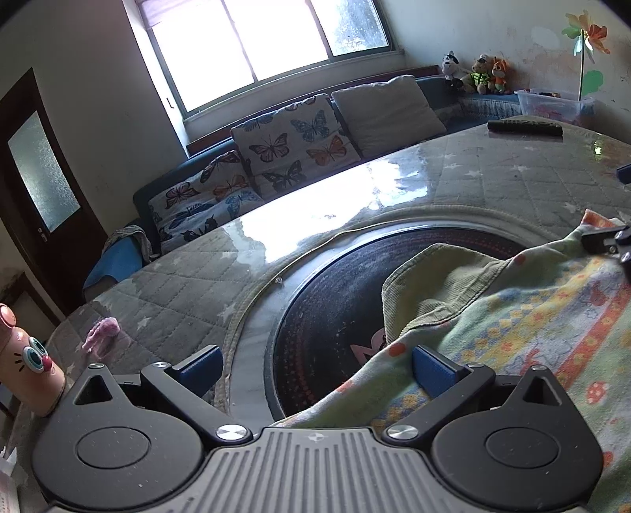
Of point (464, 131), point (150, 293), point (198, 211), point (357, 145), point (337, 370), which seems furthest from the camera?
point (357, 145)

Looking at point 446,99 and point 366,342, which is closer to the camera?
point 366,342

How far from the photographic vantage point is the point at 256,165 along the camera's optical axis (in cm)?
152.7

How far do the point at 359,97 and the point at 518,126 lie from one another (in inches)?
52.97

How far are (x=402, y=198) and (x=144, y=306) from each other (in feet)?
1.164

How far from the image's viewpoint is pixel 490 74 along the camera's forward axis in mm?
1332

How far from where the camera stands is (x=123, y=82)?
47.20 inches

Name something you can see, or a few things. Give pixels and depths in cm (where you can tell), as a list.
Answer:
- pink cartoon bottle (23,367)
- dark turntable (327,315): 22.3 cm
- green garment (524,315): 13.6 cm

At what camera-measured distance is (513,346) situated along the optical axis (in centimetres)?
12.5

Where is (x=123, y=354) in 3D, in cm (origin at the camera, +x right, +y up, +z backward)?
(-21.9, -8.7, -26.8)

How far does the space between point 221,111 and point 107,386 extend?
2.485 metres

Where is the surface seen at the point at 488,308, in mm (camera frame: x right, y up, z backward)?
(101, -19, -152)

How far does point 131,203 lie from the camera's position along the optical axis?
1.589 metres

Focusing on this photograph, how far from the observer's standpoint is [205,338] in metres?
0.246

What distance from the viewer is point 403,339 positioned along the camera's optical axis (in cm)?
15.0

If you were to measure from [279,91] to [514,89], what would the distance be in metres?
1.798

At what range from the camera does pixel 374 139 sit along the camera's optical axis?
1577mm

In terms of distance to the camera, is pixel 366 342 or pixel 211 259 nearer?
pixel 366 342
